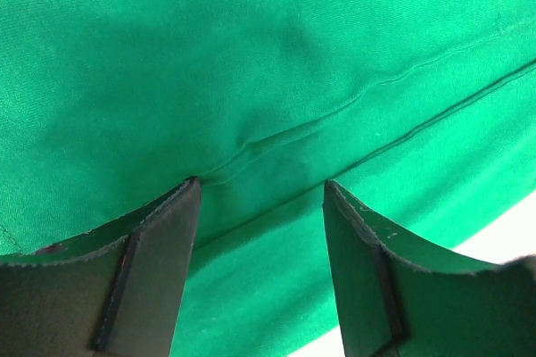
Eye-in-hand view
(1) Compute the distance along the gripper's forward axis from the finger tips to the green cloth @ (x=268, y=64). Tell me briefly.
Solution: Something like 0.035 m.
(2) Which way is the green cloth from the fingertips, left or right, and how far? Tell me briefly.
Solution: Roughly 0.003 m right for the green cloth.
